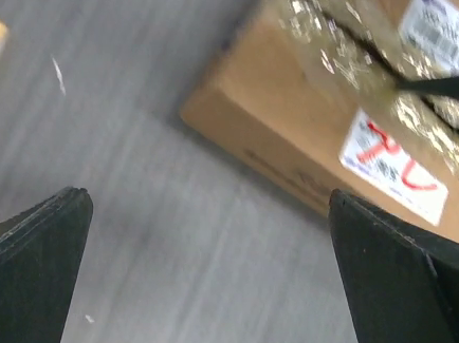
- Looking down from my wrist, is the box at (257, 103) off to my left?
- No
- Along the approach axis only, how far from the fingertips to the box at (257, 103)?
- Around 7.2 cm forward.
